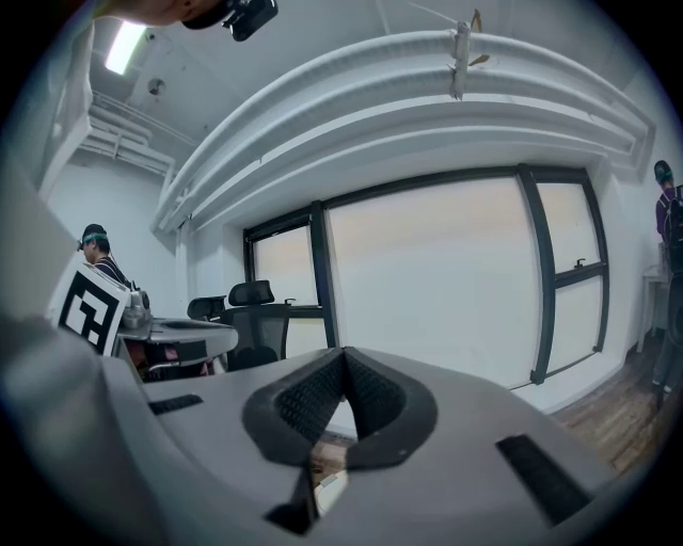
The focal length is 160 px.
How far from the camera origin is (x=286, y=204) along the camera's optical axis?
1.280 meters

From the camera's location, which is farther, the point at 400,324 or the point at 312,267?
the point at 312,267

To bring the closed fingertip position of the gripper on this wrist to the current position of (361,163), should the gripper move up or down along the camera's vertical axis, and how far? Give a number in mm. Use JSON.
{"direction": "up", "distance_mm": 711}

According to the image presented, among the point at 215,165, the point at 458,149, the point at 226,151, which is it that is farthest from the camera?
the point at 215,165

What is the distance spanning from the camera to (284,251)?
1.489 meters

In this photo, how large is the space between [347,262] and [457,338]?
1007 millimetres

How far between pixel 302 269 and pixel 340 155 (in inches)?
37.61

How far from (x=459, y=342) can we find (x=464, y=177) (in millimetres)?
1207

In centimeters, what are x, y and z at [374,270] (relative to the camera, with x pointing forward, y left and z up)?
(119.6, -24.0, -0.7)

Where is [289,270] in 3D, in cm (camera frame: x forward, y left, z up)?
(146.3, 49.0, -0.9)

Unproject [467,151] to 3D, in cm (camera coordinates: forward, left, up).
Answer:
(72.0, -78.7, 73.6)

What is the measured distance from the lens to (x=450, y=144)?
69.2cm

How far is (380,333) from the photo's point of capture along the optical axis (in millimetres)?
1166

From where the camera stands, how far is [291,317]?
1401mm

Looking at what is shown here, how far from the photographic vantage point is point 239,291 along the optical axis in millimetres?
1093

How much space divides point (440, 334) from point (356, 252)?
34.44 inches

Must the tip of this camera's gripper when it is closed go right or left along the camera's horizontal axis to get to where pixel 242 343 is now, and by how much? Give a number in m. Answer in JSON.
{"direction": "left", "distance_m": 0.693}

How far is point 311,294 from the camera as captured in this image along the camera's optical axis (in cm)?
137.2

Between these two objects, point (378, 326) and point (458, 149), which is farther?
point (378, 326)

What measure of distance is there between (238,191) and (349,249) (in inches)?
46.05

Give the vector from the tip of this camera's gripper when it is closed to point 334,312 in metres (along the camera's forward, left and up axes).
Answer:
(1.154, 0.054, -0.297)

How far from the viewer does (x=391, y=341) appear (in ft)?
3.720

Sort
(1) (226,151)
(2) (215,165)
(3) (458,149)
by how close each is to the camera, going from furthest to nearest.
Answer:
(2) (215,165) → (1) (226,151) → (3) (458,149)

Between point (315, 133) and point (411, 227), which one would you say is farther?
point (411, 227)

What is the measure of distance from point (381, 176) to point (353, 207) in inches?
13.07

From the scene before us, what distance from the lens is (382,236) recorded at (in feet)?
3.864

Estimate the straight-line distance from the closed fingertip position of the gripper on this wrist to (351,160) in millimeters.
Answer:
1106
